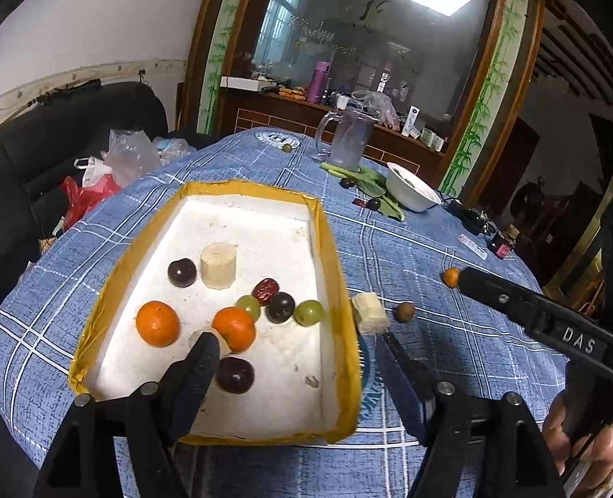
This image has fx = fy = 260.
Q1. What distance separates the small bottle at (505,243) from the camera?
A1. 50.3 centimetres or so.

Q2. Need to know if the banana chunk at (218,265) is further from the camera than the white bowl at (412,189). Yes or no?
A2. no

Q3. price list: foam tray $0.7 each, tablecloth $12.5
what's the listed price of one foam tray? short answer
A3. $0.7 each

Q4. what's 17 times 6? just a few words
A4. 102

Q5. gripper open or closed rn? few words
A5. open, fingers apart

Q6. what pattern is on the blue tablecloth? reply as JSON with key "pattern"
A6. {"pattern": "white grid lines"}

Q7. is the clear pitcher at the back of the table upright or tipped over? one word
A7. upright

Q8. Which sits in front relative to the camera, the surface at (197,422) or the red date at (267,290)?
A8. The surface at (197,422), it seems.

